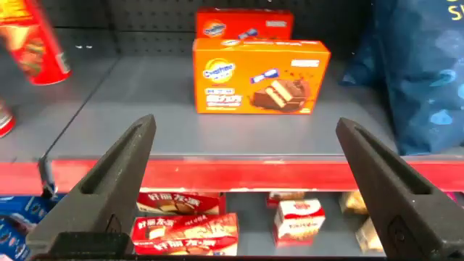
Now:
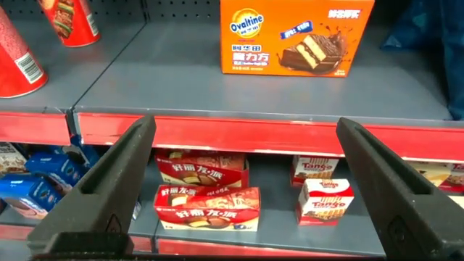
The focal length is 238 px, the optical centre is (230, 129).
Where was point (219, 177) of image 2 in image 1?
[196, 204]
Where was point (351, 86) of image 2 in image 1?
[316, 123]
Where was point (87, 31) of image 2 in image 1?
[58, 69]
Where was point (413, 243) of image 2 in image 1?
on the gripper
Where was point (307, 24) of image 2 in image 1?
[273, 71]
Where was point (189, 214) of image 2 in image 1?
[168, 246]
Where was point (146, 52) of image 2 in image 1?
[121, 90]
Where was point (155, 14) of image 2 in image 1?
[128, 50]
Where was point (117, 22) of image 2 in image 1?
[89, 56]
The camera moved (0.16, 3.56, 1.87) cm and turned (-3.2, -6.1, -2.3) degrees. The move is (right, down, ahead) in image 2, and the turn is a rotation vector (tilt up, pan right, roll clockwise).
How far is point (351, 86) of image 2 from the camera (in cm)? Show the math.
Same point in image 1: (316, 123)
Lens distortion: small
Corrected for the turn = (316, 123) rotated by (3.2, 6.1, 2.3) degrees = (347, 113)
Disparity in y = 113 − 86 = 27 px
Pixels from centre = 113 − 129 = -16 px
Depth = (focal length × move down − pixels from centre × move ahead) / disparity = (238 × 3.56 − (-16) × 1.87) / 27 = (847.28 − (-29.92)) / 27 = 877.2 / 27 = 32.5 cm
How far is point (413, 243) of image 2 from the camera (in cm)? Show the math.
Same point in image 1: it moves with the camera, so can't triangulate
Depth by eye ≈ 7.1 cm
